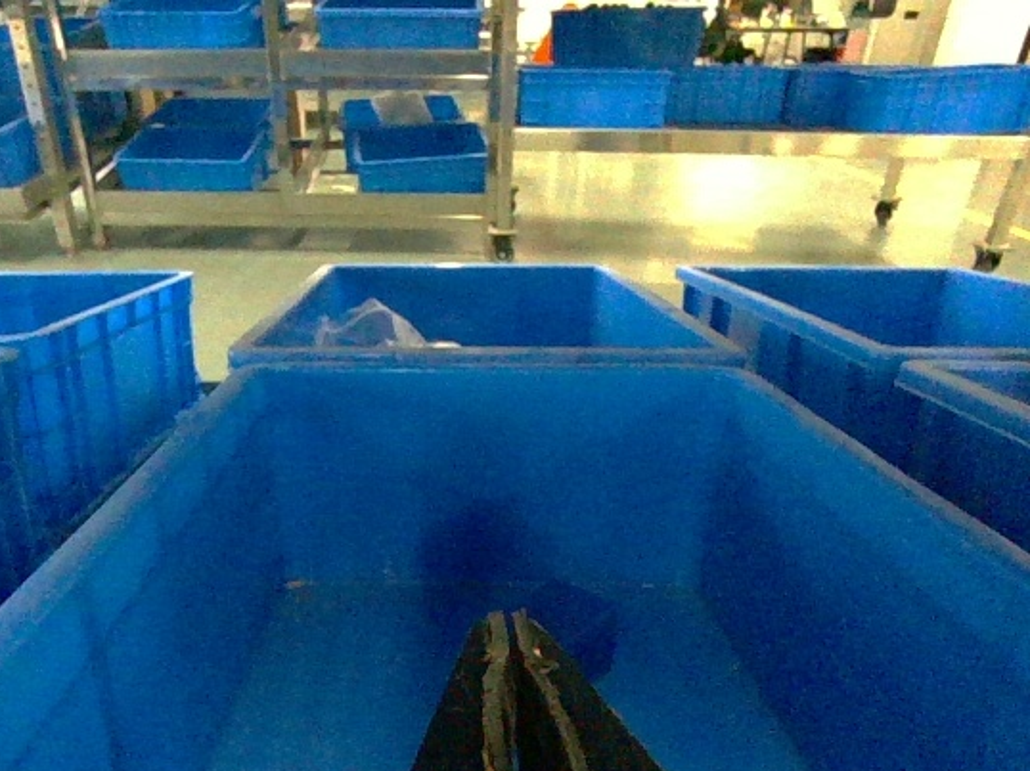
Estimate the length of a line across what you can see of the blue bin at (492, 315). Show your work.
Physical size ≈ 33.8 cm
Endpoints: (272, 316), (680, 315)
Apparent size = √((680 - 272)² + (316 - 315)²) = 408 px
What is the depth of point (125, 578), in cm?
28.7
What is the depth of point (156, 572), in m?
0.318
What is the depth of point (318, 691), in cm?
44.3
